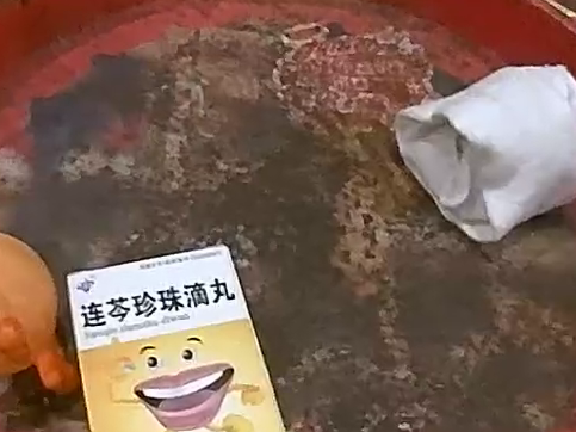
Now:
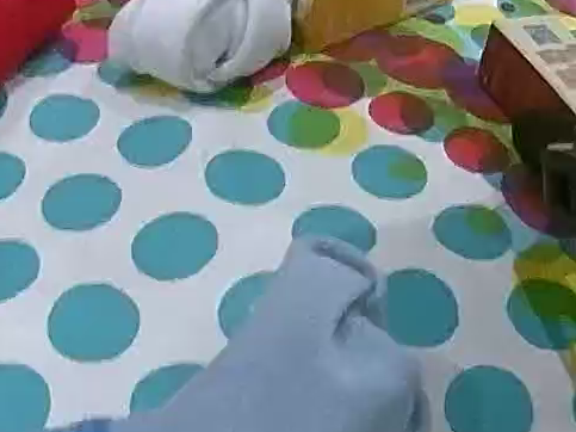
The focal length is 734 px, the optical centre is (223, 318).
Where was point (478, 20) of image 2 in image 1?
out of view
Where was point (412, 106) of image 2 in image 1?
out of view
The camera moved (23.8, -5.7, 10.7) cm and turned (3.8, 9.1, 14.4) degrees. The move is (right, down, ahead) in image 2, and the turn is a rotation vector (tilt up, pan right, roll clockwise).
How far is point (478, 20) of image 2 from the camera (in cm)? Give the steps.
In image 1: out of view, so can't triangulate
Estimated depth ≈ 27.4 cm
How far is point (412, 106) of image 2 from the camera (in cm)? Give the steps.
In image 1: out of view, so can't triangulate
Estimated depth ≈ 24.0 cm
